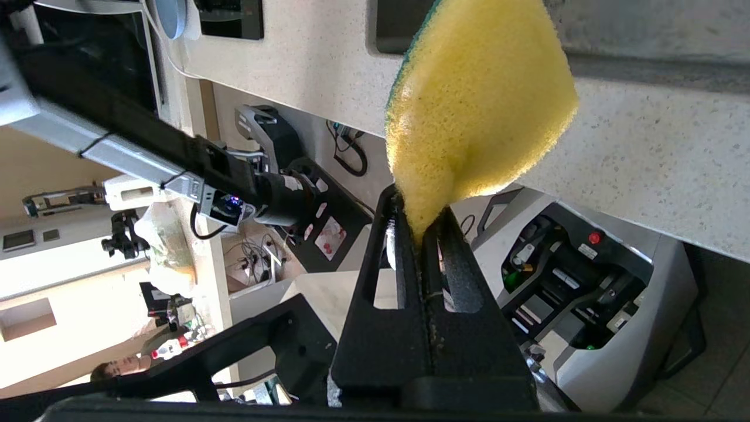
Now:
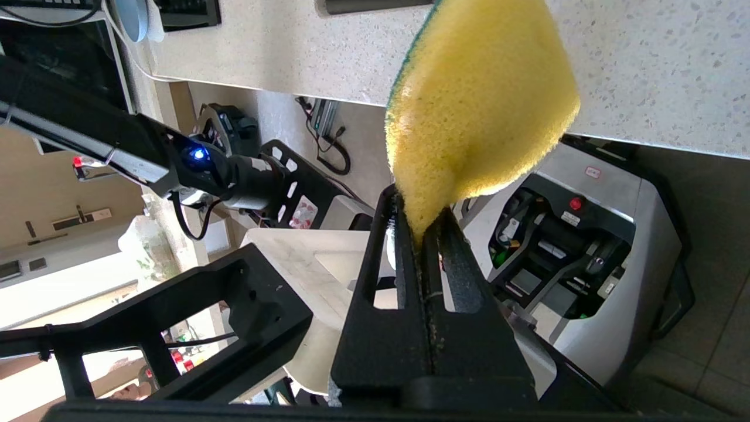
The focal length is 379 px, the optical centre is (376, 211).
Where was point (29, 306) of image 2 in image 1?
[40, 277]
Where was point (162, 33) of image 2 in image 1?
[199, 34]
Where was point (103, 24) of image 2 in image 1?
[139, 15]
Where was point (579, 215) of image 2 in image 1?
[596, 249]
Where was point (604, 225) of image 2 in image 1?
[621, 262]
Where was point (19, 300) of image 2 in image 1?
[31, 269]
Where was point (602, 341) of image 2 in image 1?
[607, 375]
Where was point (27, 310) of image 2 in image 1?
[37, 281]
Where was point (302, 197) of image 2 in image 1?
[330, 218]
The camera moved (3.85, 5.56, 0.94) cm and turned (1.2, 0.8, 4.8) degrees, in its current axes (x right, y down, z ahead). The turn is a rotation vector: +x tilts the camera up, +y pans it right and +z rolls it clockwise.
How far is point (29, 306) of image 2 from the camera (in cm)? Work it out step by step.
In image 1: (40, 277)
Lens distortion: small
Without the rotation = (40, 277) rotated by (-1.2, -0.8, -4.8) degrees = (36, 315)
Disparity in y = 315 - 306 = 9 px, too small to triangulate
Depth by eye ≈ 265.8 cm
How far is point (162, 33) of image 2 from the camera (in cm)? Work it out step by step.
In image 1: (199, 34)
Lens distortion: small
Without the rotation = (199, 34) rotated by (-1.2, -0.8, -4.8) degrees = (180, 58)
Disparity in y = 58 - 33 = 25 px
Pixels from centre = 58 - 211 = -153 px
Depth = (focal length * move down - pixels from centre * move ahead) / disparity = (379 * 5.56 - (-153) * 0.94) / 25 = (2107.24 - (-143.82)) / 25 = 2251.06 / 25 = 90.0 cm
